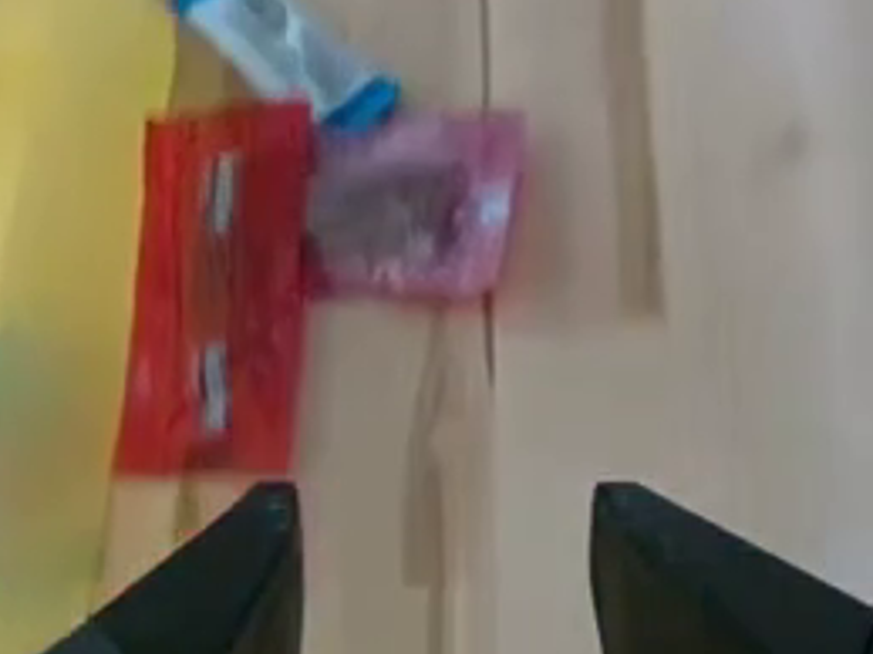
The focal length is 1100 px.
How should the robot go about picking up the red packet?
Pinch it gently across its narrow width, since it looks like a thin, flexible wrapper.

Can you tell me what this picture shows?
A blurry view down onto a pale wooden surface shows a few colourful packets beside something yellow, with two dark gripper fingers at the bottom edge.

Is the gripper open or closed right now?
It is open, with a clear gap between its two fingers.

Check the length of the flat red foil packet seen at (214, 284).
It measures roughly 0.108 m.

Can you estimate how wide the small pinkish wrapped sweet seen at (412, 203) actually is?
It measures about 0.057 m.

